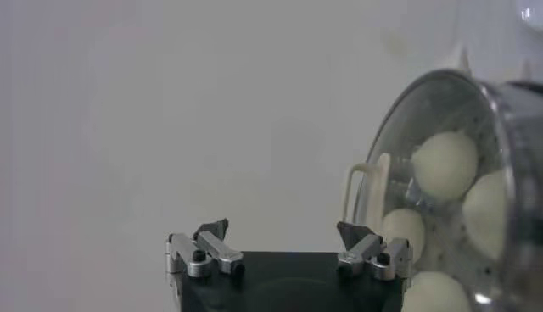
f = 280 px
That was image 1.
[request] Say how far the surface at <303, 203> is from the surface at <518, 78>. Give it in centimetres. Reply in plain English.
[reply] The distance of the surface at <303, 203> from the surface at <518, 78> is about 48.7 centimetres.
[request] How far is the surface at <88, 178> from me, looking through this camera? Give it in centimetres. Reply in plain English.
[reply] The surface at <88, 178> appears at a camera distance of 63.7 centimetres.
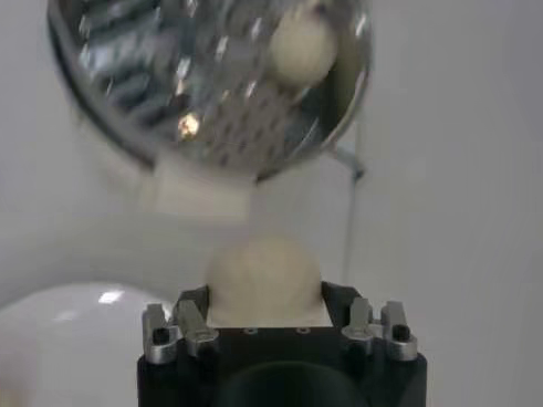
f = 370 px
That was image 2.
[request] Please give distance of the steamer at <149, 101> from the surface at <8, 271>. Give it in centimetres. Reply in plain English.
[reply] The vector from the steamer at <149, 101> to the surface at <8, 271> has a length of 24.7 centimetres.
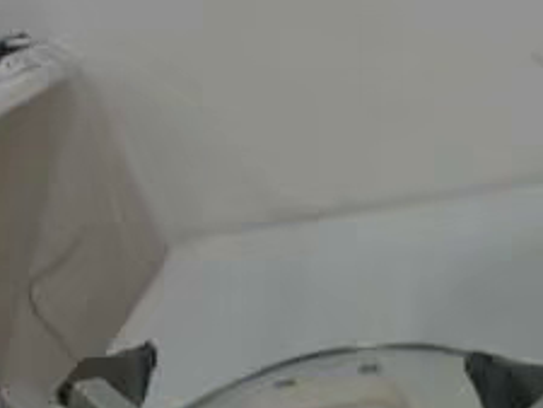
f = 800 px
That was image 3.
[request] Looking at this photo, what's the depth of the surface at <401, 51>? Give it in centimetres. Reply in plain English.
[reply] The scene depth at the surface at <401, 51> is 73.0 centimetres.
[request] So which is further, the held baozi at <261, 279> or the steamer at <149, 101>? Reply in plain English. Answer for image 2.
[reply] Between the held baozi at <261, 279> and the steamer at <149, 101>, the one lying at greater depth is the steamer.
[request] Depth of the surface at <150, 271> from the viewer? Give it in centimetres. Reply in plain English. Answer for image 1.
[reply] The z-distance from the camera to the surface at <150, 271> is 61.6 centimetres.
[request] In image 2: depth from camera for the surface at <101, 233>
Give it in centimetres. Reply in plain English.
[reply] As far as I can tell, the surface at <101, 233> is 42.3 centimetres from the camera.
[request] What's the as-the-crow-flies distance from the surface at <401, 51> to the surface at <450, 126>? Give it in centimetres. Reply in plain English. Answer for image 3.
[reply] The estimated distance from the surface at <450, 126> to the surface at <401, 51> is 8.5 centimetres.
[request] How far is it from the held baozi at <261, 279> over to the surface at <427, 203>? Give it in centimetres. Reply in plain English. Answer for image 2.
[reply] In the real scene, the held baozi at <261, 279> and the surface at <427, 203> are separated by 50.1 centimetres, point to point.
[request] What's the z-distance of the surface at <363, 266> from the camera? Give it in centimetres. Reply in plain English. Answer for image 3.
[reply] Along the camera's viewing axis, the surface at <363, 266> is 67.3 centimetres out.
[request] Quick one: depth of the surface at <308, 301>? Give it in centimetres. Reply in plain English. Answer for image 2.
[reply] The scene depth at the surface at <308, 301> is 23.1 centimetres.
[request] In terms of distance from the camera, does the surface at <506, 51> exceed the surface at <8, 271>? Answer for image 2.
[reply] yes
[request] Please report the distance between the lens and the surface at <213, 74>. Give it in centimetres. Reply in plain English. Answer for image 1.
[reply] The range from the camera to the surface at <213, 74> is 65.7 centimetres.
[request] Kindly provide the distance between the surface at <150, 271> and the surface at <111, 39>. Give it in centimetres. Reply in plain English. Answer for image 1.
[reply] Measured in 3D, the distance from the surface at <150, 271> to the surface at <111, 39> is 54.2 centimetres.
